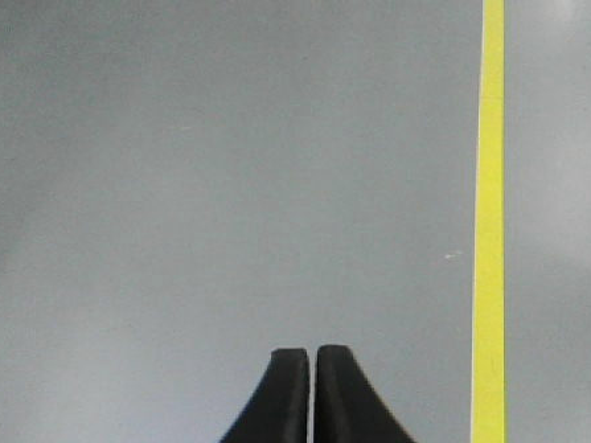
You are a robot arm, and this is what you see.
Depth to the surface at (175, 393), please.
Options: 2.6 ft | 1.7 ft | 3.9 ft | 1.2 ft
Answer: 3.9 ft
For this image, determine the depth of the surface at (136, 277).
Options: 2.2 ft | 18.1 ft | 8.9 ft | 4.4 ft
Answer: 4.4 ft
Give me the depth of the surface at (328, 255).
Options: 4.4 ft | 2.8 ft
Answer: 4.4 ft
Tell me the distance from the camera to the surface at (516, 210).
Options: 8.2 ft | 4.5 ft | 14.9 ft | 2.5 ft
Answer: 4.5 ft
From where this photo was taken, how far away is the surface at (181, 357)?
Options: 6.5 ft | 4.0 ft
Answer: 4.0 ft
Depth estimate for the surface at (300, 81), please.
Options: 5.6 ft | 8.3 ft
Answer: 5.6 ft
distance from camera to the surface at (389, 58)?
Options: 12.3 ft | 5.7 ft | 26.6 ft
Answer: 5.7 ft
